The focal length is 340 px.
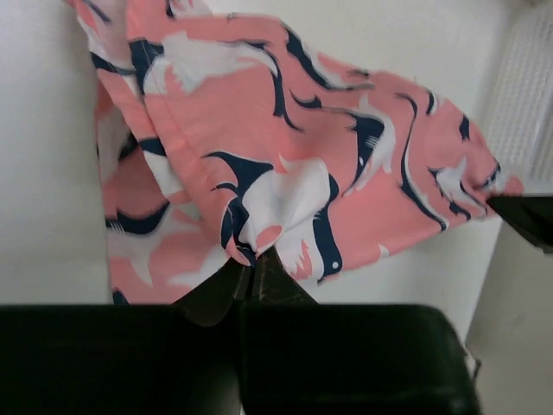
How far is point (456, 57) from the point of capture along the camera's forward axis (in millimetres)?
533

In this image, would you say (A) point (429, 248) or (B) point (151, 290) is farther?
(A) point (429, 248)

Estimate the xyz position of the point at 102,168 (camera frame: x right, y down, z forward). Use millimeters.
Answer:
(-162, -41, 327)

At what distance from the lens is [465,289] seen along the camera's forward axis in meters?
0.714

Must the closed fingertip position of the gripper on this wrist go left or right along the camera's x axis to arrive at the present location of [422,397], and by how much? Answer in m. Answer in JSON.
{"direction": "right", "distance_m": 0.018}

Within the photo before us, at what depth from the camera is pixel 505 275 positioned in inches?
31.00

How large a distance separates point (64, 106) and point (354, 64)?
0.341 metres

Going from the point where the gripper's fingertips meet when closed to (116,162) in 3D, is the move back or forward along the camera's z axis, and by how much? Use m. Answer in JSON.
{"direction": "forward", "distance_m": 0.178}

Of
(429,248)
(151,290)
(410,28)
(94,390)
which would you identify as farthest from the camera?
(429,248)

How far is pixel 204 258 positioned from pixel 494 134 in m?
0.595

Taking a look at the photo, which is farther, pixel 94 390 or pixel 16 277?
pixel 16 277

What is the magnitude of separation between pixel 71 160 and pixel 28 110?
2.06 inches

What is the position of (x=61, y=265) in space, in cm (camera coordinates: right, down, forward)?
(-20.6, 5.4, 33.2)

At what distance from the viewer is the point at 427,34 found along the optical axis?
0.492 metres

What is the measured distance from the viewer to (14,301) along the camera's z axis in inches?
12.57

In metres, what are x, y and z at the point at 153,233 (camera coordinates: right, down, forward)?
(-0.119, 0.023, 0.347)

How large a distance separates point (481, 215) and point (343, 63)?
259mm

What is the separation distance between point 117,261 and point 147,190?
0.085m

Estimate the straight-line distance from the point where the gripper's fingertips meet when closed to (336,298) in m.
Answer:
0.414

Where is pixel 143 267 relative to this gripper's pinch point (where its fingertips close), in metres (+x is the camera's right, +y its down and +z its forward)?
(-0.128, 0.043, 0.207)

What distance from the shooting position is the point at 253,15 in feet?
1.180

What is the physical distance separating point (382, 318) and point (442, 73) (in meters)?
0.601

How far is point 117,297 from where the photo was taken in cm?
36.2

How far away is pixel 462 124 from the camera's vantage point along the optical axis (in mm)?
398

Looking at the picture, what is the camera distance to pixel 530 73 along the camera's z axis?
2.096ft

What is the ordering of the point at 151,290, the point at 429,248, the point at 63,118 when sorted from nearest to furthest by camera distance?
the point at 63,118 → the point at 151,290 → the point at 429,248

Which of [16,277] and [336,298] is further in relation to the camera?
[336,298]
